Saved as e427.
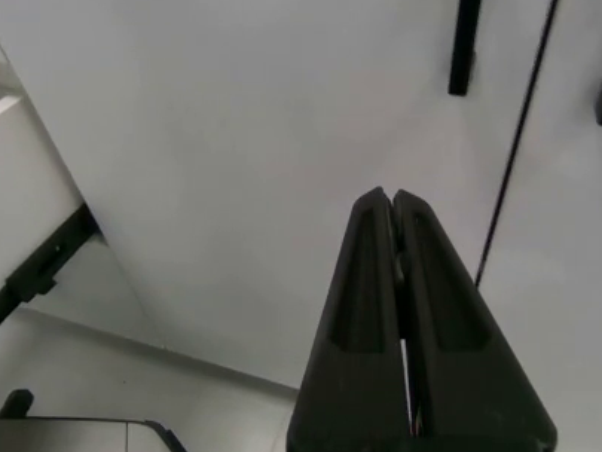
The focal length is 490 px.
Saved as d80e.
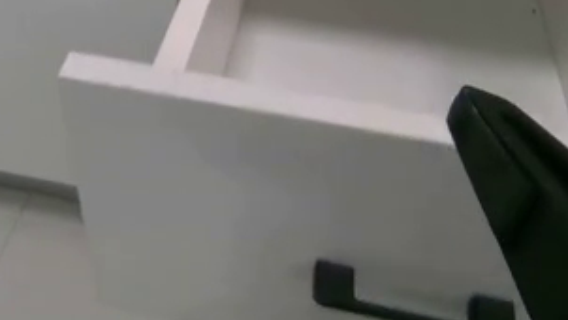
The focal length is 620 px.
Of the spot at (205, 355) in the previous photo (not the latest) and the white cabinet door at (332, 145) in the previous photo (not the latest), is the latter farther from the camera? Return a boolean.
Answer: False
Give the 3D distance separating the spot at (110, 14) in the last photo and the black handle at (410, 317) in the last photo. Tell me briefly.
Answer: 357 mm
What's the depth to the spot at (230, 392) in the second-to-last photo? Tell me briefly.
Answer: 744 mm, roughly.
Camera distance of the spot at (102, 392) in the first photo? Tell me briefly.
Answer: I'd estimate 772 mm.
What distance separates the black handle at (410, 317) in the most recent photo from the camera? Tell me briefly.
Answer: That's 344 mm.
